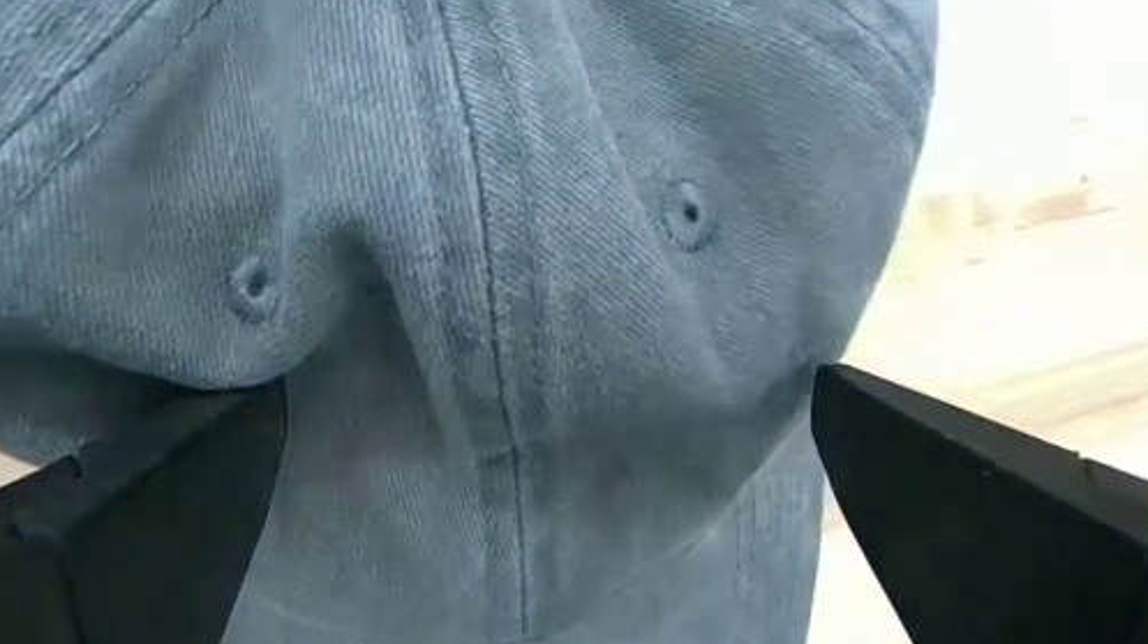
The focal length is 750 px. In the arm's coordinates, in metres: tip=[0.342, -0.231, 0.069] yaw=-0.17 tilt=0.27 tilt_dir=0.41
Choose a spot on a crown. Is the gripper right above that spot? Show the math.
Crown: at (502, 188)
Spot straight below the gripper: (553, 394)
Error right in the picture ≈ -0.012 m
Error up in the picture ≈ 0.032 m
Picture right, in the arm's axes = (cos(yaw), sin(yaw)) = (cos(-0.17), sin(-0.17)) = (0.986, -0.169)
Picture up, in the arm's axes = (-sin(yaw), cos(yaw)) = (0.169, 0.986)
Move = error right · picture right + error up · picture up = -0.012 · (0.986, -0.169) + 0.032 · (0.169, 0.986) = (-0.006, 0.034) m
New position = tip + move = (0.342, -0.231) + (-0.006, 0.034) = (0.336, -0.197) m
Distance to move = √((-0.006)² + 0.034²) = 0.035 m
Lined up (within 0.02 m)? 0.035 ≥ 0.02, so no
